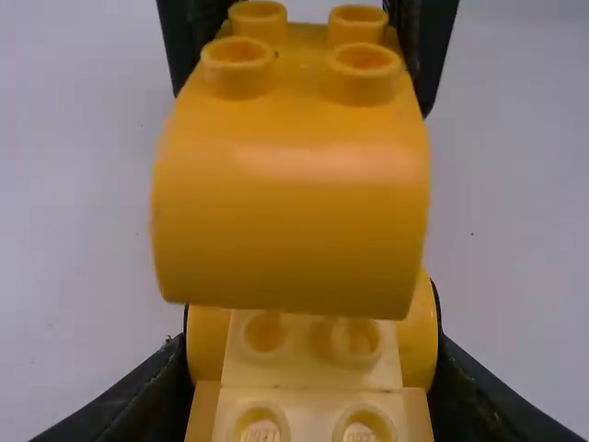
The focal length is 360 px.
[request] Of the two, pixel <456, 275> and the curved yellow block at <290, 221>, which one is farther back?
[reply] Pixel <456, 275>.
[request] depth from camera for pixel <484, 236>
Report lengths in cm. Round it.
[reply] Around 13 cm.
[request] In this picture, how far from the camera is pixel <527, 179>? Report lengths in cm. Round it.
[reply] Around 15 cm.
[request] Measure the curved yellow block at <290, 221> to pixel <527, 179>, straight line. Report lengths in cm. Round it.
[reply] Around 14 cm.
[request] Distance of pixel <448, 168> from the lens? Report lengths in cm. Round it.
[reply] Around 15 cm.
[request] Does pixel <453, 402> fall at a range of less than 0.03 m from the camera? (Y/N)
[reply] N.
